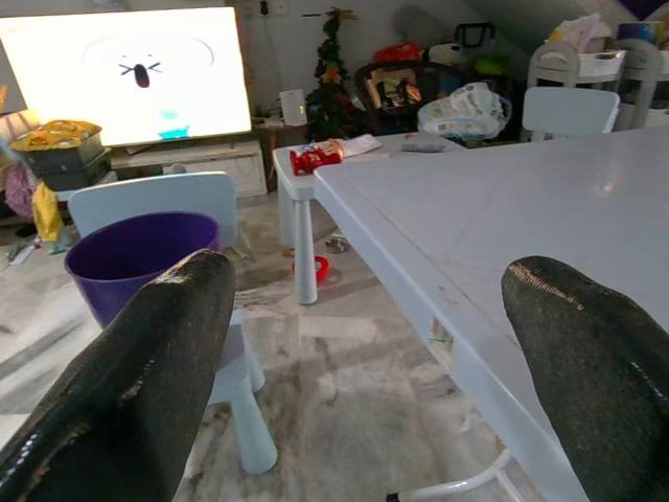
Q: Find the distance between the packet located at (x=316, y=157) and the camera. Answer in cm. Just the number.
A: 142.8
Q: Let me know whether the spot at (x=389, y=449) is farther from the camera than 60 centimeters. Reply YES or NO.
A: YES.
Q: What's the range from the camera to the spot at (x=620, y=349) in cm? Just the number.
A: 6.5
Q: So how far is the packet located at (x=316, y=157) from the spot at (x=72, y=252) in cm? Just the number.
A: 82.6
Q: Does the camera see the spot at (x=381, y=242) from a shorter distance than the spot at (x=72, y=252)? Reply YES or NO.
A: YES.
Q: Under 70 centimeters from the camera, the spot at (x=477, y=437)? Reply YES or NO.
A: NO.
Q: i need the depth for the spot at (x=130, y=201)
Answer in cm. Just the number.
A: 95.8
